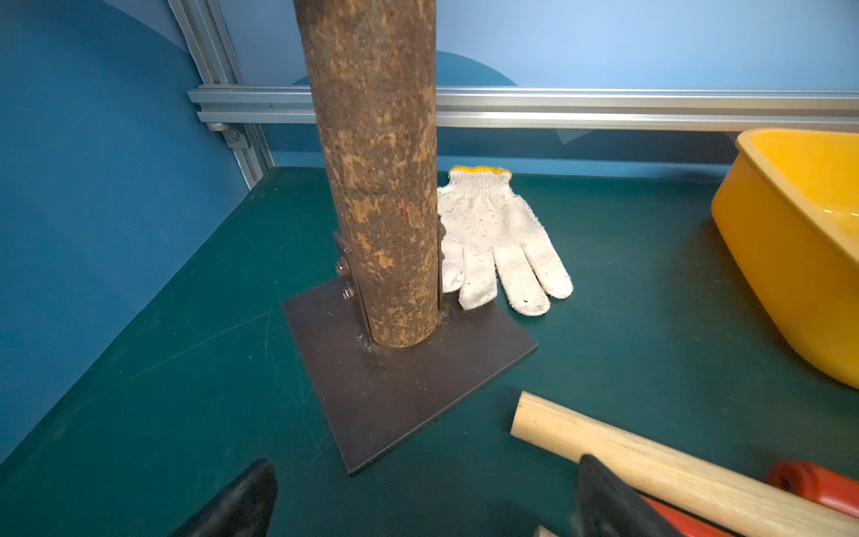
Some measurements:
Suppose scene points in front of the lens get negative z values. Which object's z is the maximum of the two, the glove @ (493, 242) or the tree trunk @ (371, 186)? The tree trunk
Compared with the glove @ (493, 242), does the tree trunk @ (371, 186) need the focus ring turned more toward minimum focus? Yes
